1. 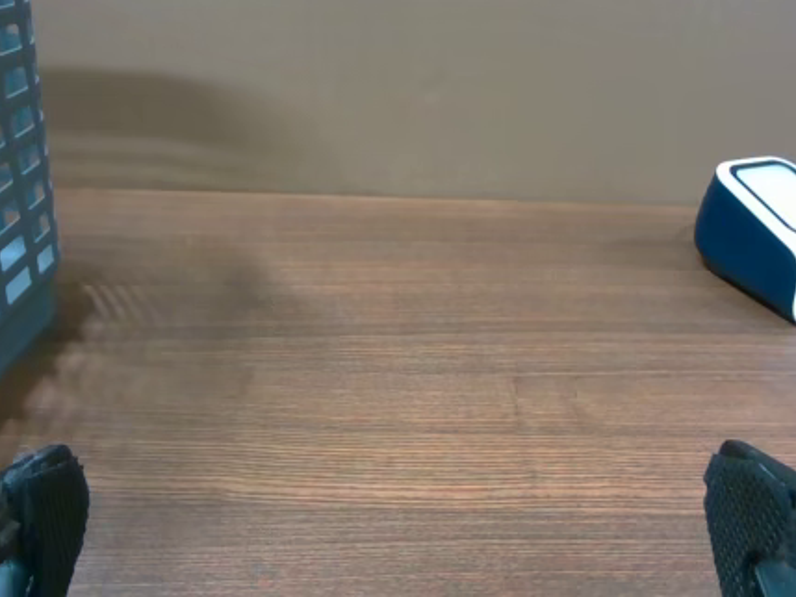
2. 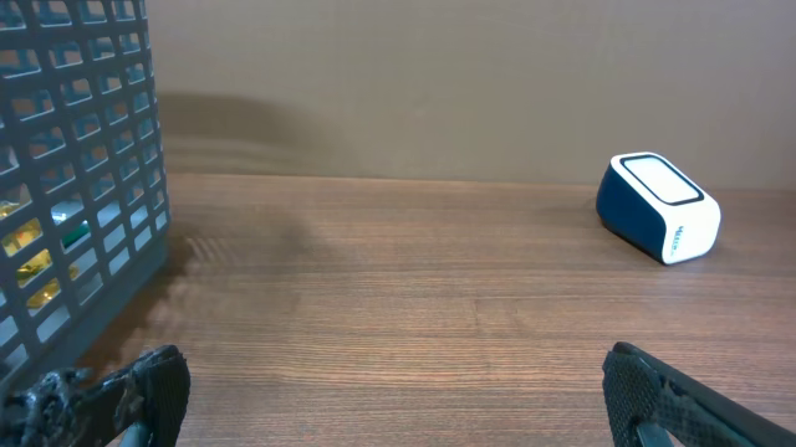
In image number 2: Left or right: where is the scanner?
right
